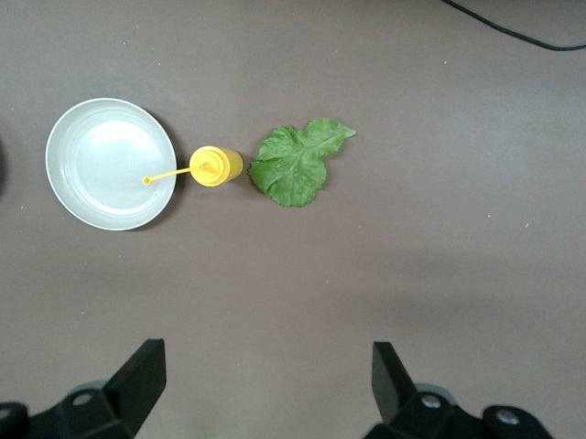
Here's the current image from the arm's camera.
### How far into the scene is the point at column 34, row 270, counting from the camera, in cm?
58.6

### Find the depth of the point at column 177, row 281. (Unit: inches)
23.2

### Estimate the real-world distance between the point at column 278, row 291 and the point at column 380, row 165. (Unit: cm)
26.4

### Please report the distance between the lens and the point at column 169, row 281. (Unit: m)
0.589

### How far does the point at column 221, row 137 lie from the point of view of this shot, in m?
0.550

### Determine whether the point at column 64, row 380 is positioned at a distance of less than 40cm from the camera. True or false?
false

